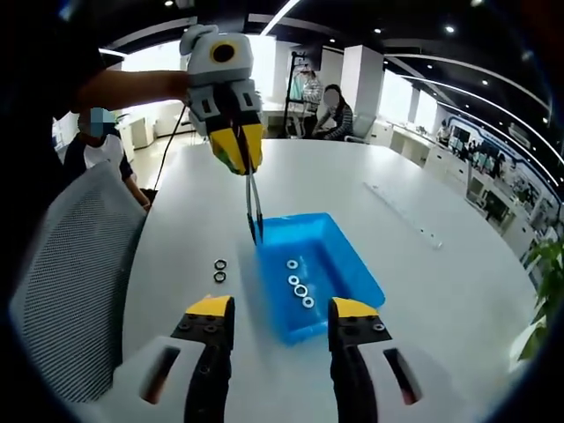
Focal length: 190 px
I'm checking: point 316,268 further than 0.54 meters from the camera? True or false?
False.
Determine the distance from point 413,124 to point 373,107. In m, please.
1.64
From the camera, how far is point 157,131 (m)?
3.34
